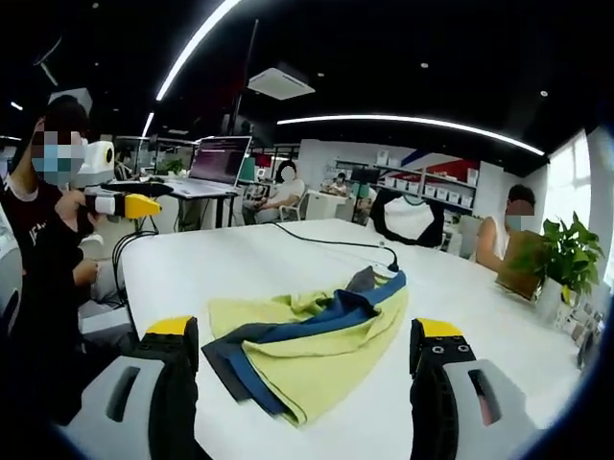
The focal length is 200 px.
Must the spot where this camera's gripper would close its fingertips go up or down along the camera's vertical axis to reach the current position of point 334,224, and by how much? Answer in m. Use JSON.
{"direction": "up", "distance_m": 0.081}

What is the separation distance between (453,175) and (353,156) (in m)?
2.882

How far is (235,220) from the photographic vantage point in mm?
2322

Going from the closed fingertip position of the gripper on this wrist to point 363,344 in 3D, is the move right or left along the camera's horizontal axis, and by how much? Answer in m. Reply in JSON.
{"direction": "right", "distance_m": 0.069}

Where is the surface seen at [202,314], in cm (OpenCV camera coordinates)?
(-14.8, 12.4, 24.9)

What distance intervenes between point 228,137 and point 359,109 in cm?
364.0

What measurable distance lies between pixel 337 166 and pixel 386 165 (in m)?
1.495

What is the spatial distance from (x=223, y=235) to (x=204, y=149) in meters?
0.545

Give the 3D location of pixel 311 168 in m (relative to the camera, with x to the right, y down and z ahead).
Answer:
(0.210, -1.974, 6.312)

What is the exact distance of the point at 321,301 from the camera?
0.308m

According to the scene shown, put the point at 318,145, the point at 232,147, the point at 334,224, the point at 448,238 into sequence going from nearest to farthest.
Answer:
1. the point at 232,147
2. the point at 334,224
3. the point at 448,238
4. the point at 318,145

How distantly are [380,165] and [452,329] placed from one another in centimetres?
563.3

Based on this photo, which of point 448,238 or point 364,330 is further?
point 448,238

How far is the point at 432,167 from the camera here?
4.253 m

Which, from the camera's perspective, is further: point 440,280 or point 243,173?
point 243,173

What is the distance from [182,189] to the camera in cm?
66.3

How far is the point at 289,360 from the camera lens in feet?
0.663

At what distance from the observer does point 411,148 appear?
4583 mm

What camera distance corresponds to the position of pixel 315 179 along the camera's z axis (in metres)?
6.246

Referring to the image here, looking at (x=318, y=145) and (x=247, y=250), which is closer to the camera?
(x=247, y=250)

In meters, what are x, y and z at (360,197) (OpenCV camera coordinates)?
(1.127, -0.643, 3.982)

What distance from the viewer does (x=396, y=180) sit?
189.72 inches

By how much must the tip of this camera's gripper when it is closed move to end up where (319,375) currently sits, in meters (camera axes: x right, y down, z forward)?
(0.006, 0.110, 0.058)

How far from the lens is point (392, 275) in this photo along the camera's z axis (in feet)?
1.684

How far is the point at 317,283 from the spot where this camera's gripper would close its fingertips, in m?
0.300

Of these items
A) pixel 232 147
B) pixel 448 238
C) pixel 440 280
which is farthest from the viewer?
pixel 448 238

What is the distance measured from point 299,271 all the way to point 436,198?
4.875 meters
